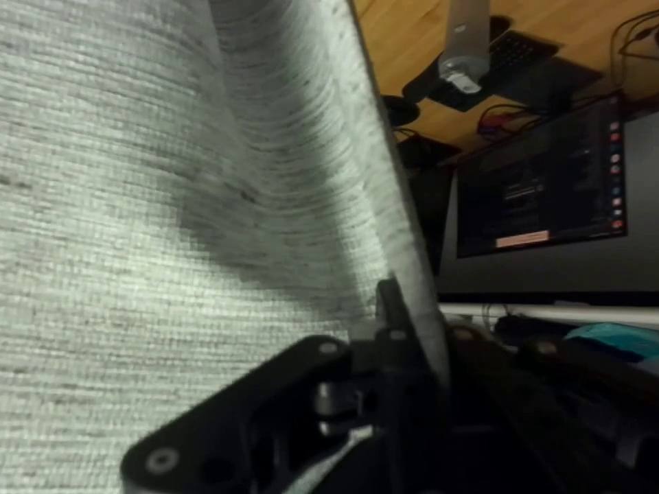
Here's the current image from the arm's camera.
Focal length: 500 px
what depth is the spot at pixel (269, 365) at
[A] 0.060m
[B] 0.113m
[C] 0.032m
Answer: [B]
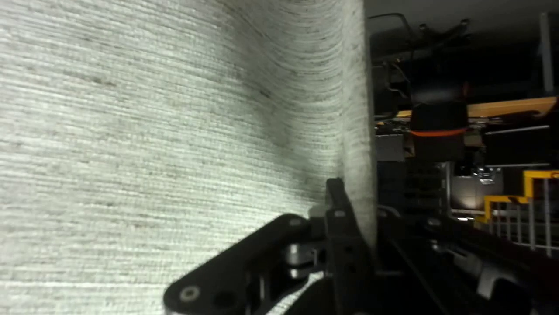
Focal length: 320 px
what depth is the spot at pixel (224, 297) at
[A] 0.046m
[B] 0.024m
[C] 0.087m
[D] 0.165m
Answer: [C]
